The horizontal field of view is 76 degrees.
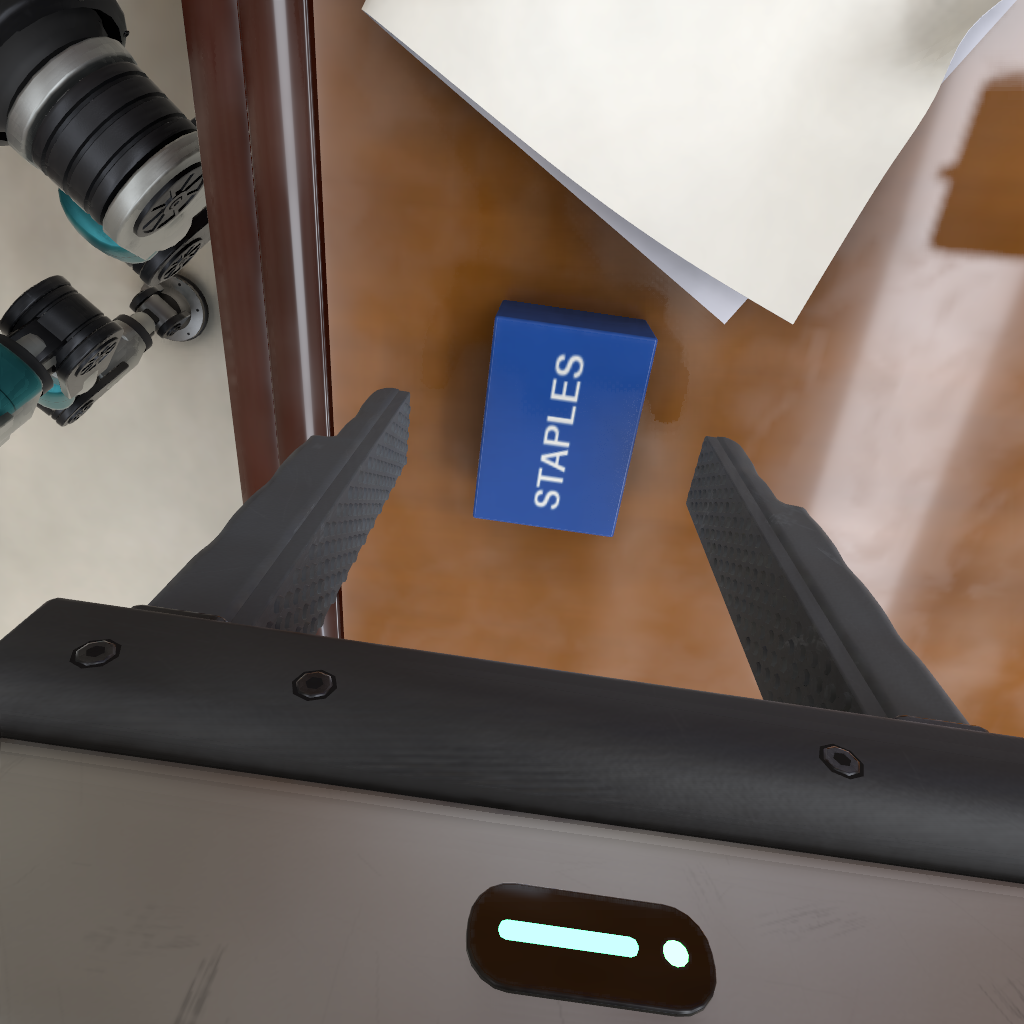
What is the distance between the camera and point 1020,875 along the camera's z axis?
6.4 centimetres

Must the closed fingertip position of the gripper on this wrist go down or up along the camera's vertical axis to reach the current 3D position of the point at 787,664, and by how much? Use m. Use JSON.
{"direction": "down", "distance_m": 0.049}

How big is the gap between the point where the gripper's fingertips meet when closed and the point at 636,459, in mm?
55

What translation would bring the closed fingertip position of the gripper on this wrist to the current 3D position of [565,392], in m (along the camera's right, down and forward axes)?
(0.004, -0.018, 0.001)

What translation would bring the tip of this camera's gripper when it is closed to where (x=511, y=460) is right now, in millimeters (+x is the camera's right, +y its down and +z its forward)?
(-13, 3, 13)

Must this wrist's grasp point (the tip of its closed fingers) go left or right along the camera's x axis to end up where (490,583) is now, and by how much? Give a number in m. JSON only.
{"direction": "left", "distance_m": 0.022}

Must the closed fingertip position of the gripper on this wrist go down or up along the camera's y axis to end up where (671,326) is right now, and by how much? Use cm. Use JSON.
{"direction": "up", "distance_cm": 4.4}

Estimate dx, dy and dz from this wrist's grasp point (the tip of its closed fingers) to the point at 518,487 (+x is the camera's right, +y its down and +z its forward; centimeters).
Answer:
(-1.0, 1.1, 1.7)

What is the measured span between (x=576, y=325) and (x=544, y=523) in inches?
2.68

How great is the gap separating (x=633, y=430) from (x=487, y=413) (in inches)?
1.87

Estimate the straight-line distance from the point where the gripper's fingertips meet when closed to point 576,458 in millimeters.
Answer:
15

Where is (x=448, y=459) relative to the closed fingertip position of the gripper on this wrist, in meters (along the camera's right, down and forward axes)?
(-0.037, 0.000, 0.047)

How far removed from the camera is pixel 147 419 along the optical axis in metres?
1.10

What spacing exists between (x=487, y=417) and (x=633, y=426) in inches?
1.86

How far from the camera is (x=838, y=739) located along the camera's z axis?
0.08 m

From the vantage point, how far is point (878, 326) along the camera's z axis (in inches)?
8.74

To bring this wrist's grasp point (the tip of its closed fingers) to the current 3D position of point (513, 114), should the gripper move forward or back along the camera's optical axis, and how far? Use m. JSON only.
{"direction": "back", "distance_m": 0.030}

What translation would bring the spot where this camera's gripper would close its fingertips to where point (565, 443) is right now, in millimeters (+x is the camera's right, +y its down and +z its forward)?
(5, -3, 9)

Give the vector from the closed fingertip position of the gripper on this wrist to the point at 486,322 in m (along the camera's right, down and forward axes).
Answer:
(-0.021, -0.046, 0.023)

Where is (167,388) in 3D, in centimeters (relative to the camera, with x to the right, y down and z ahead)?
(-56.3, -20.2, 107.6)
